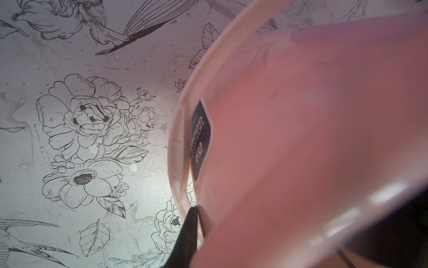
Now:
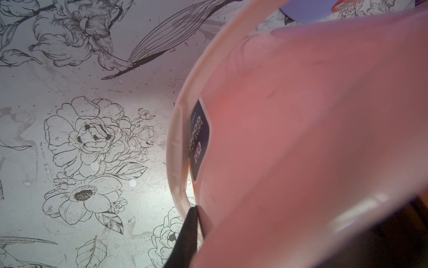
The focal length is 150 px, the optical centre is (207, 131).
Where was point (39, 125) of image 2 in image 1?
[31, 105]
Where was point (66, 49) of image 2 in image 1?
[54, 19]
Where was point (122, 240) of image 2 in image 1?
[124, 224]
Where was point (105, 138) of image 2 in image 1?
[103, 120]
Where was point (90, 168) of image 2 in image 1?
[88, 151]
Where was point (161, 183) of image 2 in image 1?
[163, 168]
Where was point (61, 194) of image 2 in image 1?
[60, 178]
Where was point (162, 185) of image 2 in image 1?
[164, 169]
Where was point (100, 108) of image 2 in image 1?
[96, 87]
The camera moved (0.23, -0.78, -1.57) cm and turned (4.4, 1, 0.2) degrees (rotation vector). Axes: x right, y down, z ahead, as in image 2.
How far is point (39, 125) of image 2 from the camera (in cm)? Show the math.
In image 1: (31, 105)
Lens distortion: small
Corrected for the turn = (31, 105) rotated by (-4.4, -1, -0.2) degrees = (26, 117)
Parallax in x = 26 − 39 = -13 px
Pixels from centre = 26 − 207 = -181 px
Depth = (focal length × move right − pixels from centre × move ahead) / parallax = (150 × 0.23 − (-181) × (-1.57)) / (-13) = (34.5 − 284.17) / (-13) = -249.67 / (-13) = 19.2 cm
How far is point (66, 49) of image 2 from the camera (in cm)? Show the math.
In image 1: (54, 19)
Lens distortion: small, but non-square pixels can throw off triangulation
Depth by eye ≈ 19.4 cm
